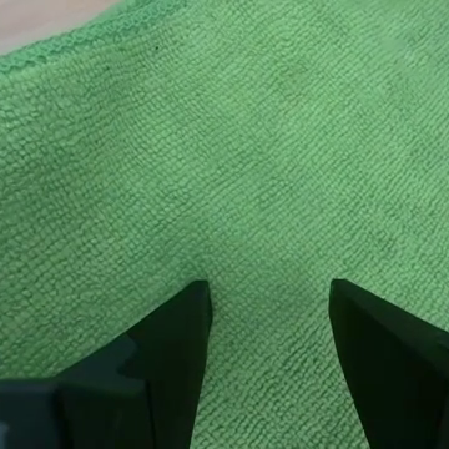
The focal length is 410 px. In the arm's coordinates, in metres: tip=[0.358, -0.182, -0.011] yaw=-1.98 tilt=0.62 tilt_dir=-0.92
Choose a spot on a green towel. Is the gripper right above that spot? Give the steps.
Green towel: at (267, 147)
Where the gripper would land: (263, 299)
Error right in the picture ~ 0.003 m
Error up in the picture ~ 0.045 m
Picture right, in the arm's axes = (cos(yaw), sin(yaw)) = (cos(-1.98), sin(-1.98)) = (-0.398, -0.917)
Picture up, in the arm's axes = (-sin(yaw), cos(yaw)) = (0.917, -0.398)
Move = error right * picture right + error up * picture up = 0.003 * (-0.398, -0.917) + 0.045 * (0.917, -0.398) = (0.040, -0.021) m
New position = tip + move = (0.358, -0.182) + (0.040, -0.021) = (0.398, -0.203) m
Distance to move = sqrt(0.040**2 + (-0.021)**2) = 0.045 m
Lined up (within 0.02 m)? 0.045 >= 0.02, so no
